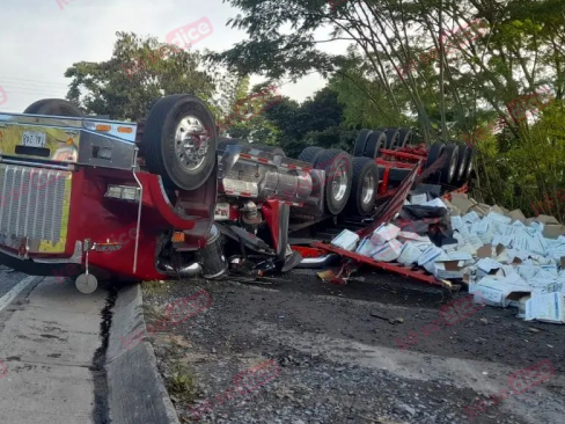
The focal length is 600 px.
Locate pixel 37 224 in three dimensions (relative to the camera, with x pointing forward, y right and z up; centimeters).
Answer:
(544, -229, -11)

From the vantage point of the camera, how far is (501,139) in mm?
17179

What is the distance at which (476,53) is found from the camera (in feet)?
58.3

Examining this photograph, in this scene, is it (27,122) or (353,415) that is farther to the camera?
(27,122)

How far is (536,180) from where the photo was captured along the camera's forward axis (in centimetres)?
1576

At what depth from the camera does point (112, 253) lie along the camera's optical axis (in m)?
5.69

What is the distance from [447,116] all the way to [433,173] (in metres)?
11.9

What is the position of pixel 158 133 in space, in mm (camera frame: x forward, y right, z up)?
(5565, -1170, 734)

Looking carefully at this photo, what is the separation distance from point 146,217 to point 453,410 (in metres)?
3.36

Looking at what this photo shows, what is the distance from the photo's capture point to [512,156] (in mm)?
15902

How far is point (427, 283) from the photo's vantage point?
8025mm

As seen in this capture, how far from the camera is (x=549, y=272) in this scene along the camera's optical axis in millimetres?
7683

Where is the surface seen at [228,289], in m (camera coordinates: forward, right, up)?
(6.87, -0.62, -0.88)

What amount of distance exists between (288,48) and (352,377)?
14918mm

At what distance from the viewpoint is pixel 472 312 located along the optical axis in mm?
6733

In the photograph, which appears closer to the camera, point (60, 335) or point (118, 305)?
point (60, 335)

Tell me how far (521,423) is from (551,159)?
12499 mm

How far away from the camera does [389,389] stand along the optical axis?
12.5ft

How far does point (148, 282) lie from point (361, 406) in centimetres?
332

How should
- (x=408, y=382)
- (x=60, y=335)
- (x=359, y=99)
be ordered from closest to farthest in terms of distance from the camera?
1. (x=408, y=382)
2. (x=60, y=335)
3. (x=359, y=99)

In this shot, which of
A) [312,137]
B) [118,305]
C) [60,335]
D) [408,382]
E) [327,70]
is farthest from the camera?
[312,137]

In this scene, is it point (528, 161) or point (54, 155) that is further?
point (528, 161)

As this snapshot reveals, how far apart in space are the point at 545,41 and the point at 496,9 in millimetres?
1638
